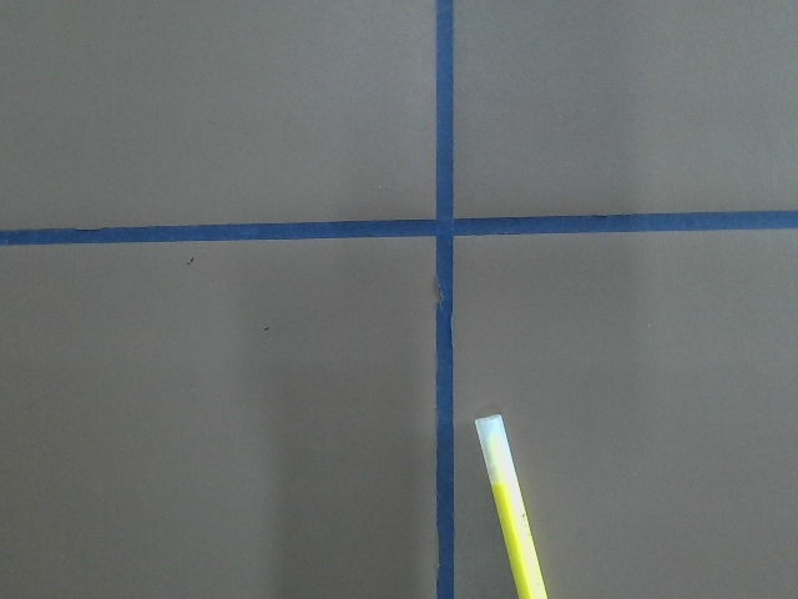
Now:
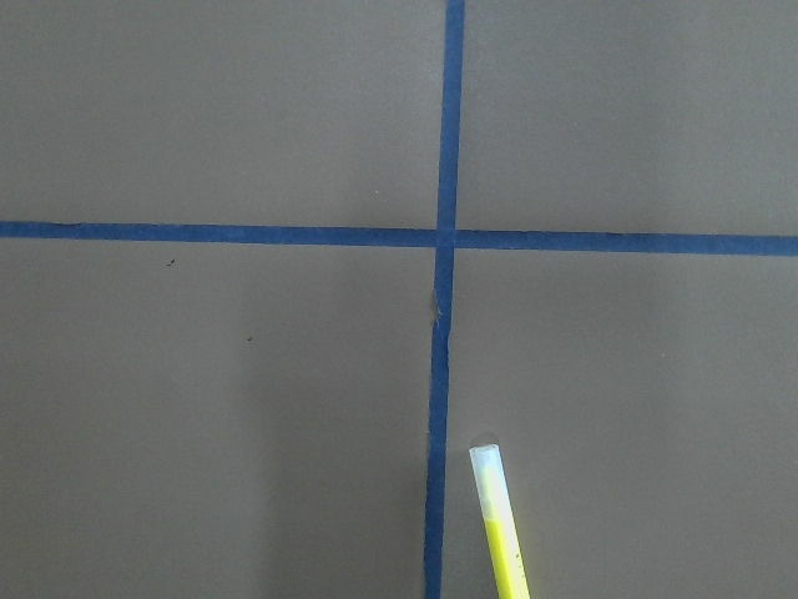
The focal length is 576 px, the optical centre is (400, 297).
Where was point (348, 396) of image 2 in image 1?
[360, 376]
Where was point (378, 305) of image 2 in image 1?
[385, 291]
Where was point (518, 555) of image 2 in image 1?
[523, 515]
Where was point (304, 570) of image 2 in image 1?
[327, 540]
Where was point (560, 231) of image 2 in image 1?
[550, 216]
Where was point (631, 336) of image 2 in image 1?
[619, 309]
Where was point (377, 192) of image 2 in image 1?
[379, 187]
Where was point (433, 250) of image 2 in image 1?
[433, 238]
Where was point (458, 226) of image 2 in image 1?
[455, 215]
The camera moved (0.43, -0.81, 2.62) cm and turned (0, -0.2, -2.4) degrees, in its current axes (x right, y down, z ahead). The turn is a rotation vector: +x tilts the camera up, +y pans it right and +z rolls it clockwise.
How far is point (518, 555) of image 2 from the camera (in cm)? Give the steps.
In image 1: (523, 515)
Lens distortion: small
Without the rotation = (523, 515) rotated by (0, 0.2, 2.4) degrees = (516, 520)
Disparity in y = 520 − 555 = -35 px
Pixels from centre = 520 − 297 = 223 px
Depth = (focal length × move down − pixels from centre × move ahead) / disparity = (576 × (-0.81) − 223 × 2.62) / (-35) = (-466.56 − 584.26) / (-35) = -1050.82 / (-35) = 30.0 cm
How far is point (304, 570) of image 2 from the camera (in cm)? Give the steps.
In image 1: (327, 540)
Lens distortion: small
Without the rotation = (327, 540) rotated by (0, 0.2, 2.4) degrees = (319, 537)
Disparity in y = 537 − 570 = -33 px
Pixels from centre = 537 − 297 = 240 px
Depth = (focal length × move down − pixels from centre × move ahead) / disparity = (576 × (-0.81) − 240 × 2.62) / (-33) = (-466.56 − 628.8) / (-33) = -1095.36 / (-33) = 33.2 cm
